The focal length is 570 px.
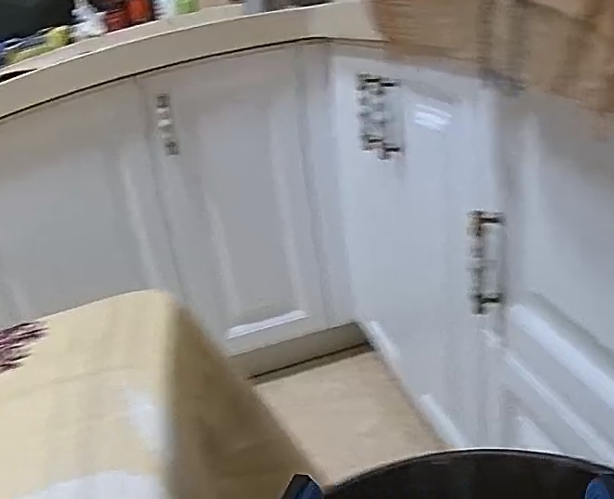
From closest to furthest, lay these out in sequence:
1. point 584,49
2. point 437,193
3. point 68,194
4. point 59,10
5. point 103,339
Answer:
point 584,49, point 103,339, point 437,193, point 68,194, point 59,10

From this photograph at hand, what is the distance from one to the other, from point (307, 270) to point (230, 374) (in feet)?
2.742

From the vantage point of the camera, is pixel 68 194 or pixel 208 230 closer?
pixel 68 194

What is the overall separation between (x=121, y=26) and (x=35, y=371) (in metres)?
1.398

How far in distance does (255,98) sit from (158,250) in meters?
0.349

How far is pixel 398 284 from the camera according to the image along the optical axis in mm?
934

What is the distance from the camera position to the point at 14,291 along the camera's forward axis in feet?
3.526

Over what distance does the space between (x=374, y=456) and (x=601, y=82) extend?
2.926 ft

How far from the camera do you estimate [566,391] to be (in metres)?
0.493

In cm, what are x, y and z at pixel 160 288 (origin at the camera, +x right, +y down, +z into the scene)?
(-30.7, 7.1, 116.5)

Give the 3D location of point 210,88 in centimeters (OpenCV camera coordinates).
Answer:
(-19.1, -30.1, 104.2)

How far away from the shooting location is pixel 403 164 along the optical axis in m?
0.792

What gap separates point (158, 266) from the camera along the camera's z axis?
1.149 m

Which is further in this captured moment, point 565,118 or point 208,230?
point 208,230

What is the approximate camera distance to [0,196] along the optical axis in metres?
1.003

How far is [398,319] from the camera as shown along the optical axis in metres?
0.982

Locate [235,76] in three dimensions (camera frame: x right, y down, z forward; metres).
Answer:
(-0.145, -0.324, 1.044)

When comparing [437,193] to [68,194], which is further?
[68,194]

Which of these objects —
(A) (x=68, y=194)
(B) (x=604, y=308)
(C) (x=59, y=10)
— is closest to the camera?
(B) (x=604, y=308)

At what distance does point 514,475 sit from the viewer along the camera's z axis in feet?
0.938

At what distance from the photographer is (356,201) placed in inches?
42.36

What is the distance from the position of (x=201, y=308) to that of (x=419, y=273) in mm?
561

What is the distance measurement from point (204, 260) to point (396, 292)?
16.63 inches
